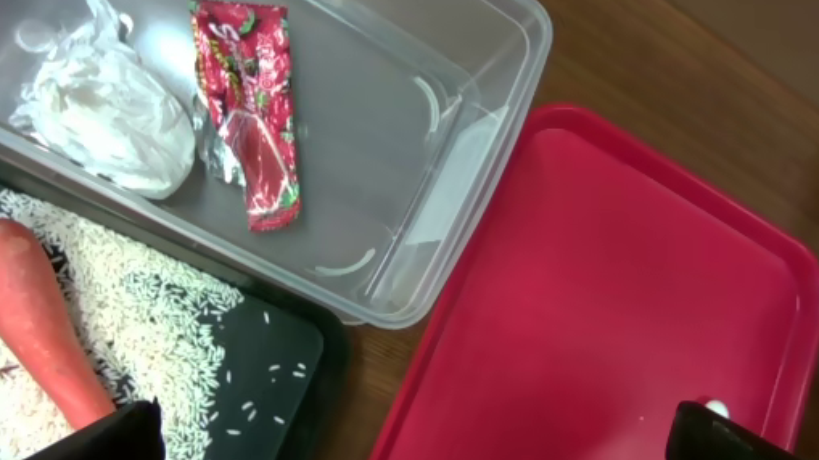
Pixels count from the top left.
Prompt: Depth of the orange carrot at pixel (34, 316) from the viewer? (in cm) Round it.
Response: 25

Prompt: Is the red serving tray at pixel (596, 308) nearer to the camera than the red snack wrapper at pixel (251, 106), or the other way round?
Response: red snack wrapper

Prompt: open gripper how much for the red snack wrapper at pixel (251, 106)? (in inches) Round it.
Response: 2

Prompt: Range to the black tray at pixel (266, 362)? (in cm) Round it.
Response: 31

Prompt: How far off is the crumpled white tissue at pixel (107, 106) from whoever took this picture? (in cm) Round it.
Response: 26

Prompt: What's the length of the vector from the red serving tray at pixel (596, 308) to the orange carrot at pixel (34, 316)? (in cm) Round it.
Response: 34

